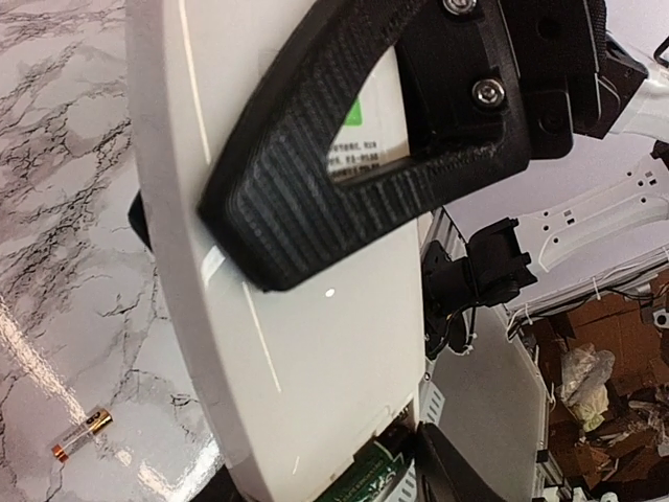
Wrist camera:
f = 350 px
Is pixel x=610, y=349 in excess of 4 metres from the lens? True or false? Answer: false
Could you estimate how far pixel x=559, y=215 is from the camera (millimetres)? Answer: Looks like 329 millimetres.
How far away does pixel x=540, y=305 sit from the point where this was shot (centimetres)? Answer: The depth is 63.3 centimetres.
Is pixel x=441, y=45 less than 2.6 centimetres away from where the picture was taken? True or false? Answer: false
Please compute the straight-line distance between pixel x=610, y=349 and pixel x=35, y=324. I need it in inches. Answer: 108.6 inches
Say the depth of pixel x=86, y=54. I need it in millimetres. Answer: Approximately 228 millimetres.
